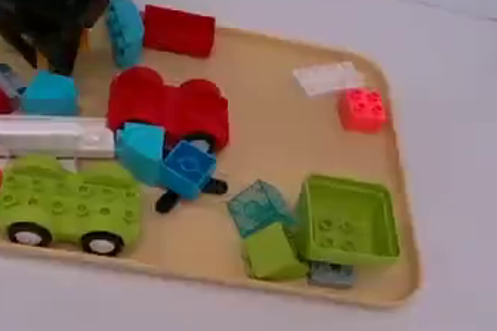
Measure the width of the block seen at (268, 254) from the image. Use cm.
3.5 centimeters.
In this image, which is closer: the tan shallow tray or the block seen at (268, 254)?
The block.
